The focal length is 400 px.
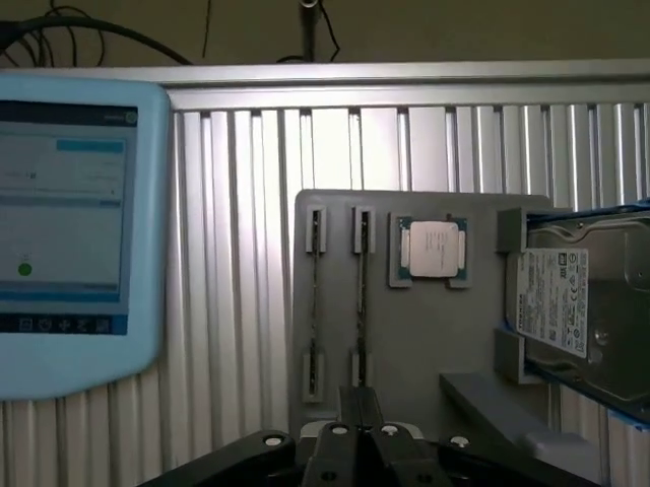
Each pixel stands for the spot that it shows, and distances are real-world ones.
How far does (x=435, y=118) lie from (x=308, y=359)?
0.714 ft

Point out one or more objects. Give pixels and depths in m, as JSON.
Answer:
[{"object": "teach pendant", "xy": [71, 233], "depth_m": 0.284}]

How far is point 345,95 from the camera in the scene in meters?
0.325

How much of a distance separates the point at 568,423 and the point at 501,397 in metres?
0.116

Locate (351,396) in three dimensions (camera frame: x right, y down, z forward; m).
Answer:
(0.010, 0.051, 0.139)

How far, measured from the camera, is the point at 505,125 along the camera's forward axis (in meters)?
0.330

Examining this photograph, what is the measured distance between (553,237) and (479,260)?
0.230 feet

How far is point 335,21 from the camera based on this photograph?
1187mm

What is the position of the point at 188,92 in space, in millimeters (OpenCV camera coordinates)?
(-110, -126, 322)

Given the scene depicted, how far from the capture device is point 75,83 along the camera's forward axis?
282mm

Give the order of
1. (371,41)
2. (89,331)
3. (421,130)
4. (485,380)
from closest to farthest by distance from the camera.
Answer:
(89,331) < (485,380) < (421,130) < (371,41)

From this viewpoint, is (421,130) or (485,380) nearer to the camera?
(485,380)

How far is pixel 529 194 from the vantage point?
12.96 inches

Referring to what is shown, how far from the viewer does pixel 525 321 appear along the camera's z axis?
0.931 ft

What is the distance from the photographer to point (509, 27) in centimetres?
119.7

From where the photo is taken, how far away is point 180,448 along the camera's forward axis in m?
0.314

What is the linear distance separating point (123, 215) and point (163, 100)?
0.088 metres

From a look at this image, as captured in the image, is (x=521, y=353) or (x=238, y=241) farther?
(x=238, y=241)
